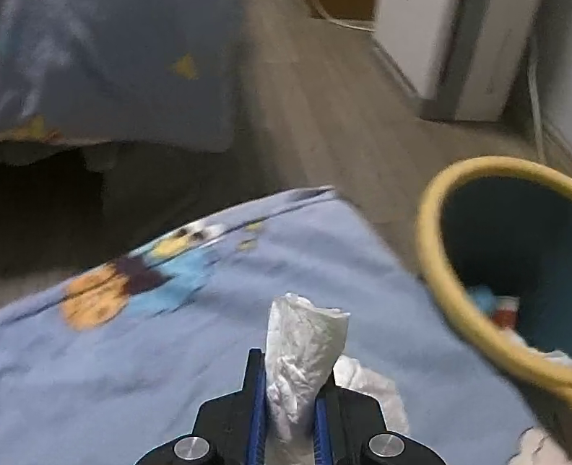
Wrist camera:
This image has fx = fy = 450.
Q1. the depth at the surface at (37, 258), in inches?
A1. The camera is 24.9 in from the surface at (37, 258).

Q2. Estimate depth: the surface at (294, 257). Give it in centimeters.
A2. The depth is 34.9 cm.

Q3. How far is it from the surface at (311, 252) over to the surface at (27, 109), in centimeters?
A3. Roughly 40.3 cm in a straight line.

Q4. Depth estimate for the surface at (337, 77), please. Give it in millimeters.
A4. The surface at (337, 77) sits about 1078 mm away.

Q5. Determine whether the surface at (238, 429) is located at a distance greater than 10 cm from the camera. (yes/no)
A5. No

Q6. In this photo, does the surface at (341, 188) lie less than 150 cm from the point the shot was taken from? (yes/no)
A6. Yes

